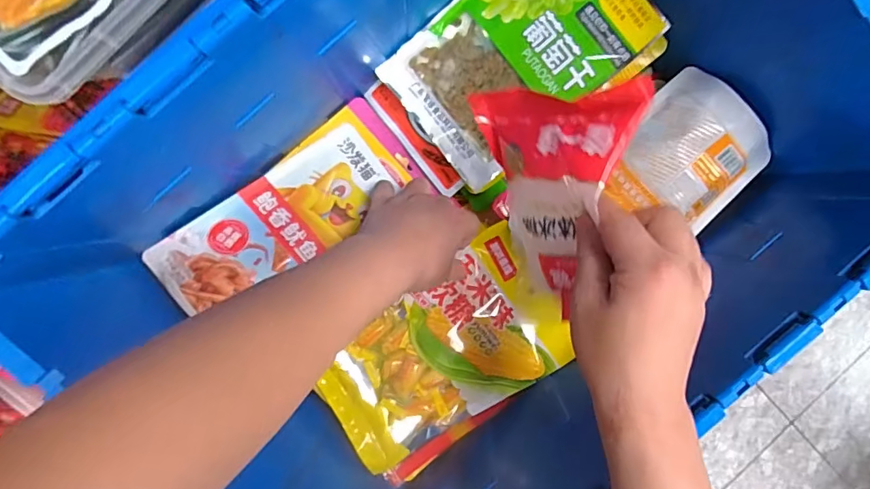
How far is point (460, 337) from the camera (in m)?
0.515
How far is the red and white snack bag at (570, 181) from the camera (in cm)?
37.6
